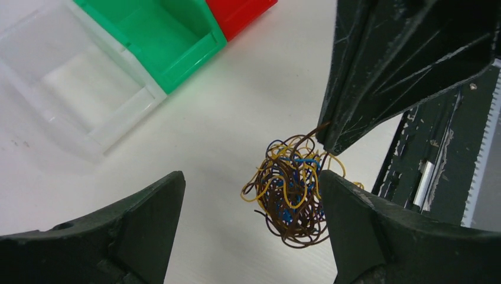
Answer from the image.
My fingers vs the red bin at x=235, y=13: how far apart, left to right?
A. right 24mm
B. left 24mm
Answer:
B.
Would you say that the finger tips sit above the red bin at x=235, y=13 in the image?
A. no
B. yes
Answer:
A.
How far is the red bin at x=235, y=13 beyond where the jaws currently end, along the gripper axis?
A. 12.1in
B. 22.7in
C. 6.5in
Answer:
A.
